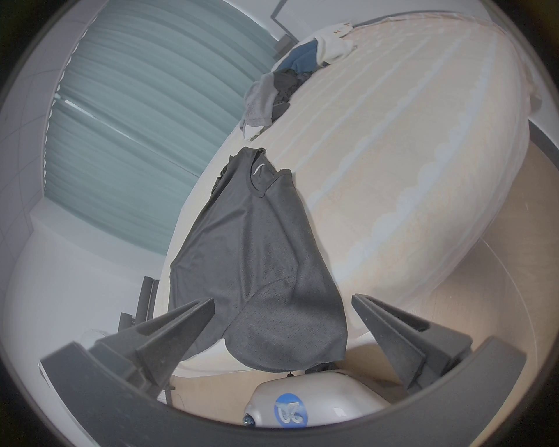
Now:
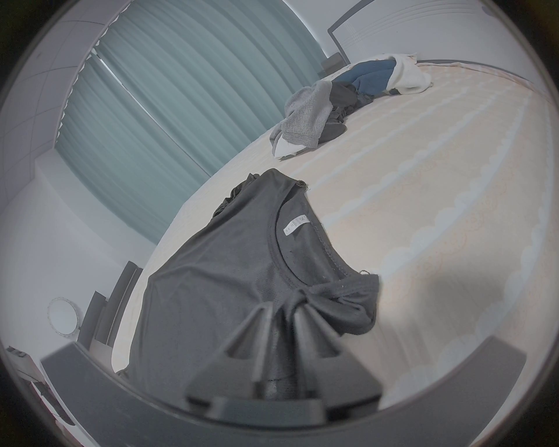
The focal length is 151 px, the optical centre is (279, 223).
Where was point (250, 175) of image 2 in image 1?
[230, 156]
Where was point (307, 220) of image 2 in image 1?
[264, 165]
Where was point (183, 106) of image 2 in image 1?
[157, 121]
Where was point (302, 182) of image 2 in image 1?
[262, 148]
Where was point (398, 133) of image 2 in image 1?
[317, 97]
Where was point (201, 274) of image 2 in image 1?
[212, 228]
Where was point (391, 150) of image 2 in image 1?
[310, 111]
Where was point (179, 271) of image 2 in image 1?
[195, 241]
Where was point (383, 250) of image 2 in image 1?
[297, 161]
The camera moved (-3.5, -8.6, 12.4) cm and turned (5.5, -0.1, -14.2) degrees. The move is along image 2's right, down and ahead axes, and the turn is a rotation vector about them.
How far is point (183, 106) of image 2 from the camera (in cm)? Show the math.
Match in image 1: (157, 121)
Lens distortion: too large to triangulate
Depth by eye ≈ 107.1 cm
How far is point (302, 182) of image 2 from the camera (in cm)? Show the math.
Match in image 1: (262, 148)
Lens distortion: small
Corrected for the turn = (262, 148) rotated by (-5.5, 0.1, 14.2) degrees = (279, 163)
Parallax in x = 279 - 302 = -23 px
Pixels from centre = 279 - 279 = 0 px
Depth = (focal length · move right - pixels from centre · move ahead) / parallax = (151 · (-3.5) - 0 · 12.4) / (-23) = (-528.5 - 0) / (-23) = -528.5 / (-23) = 23.0 cm
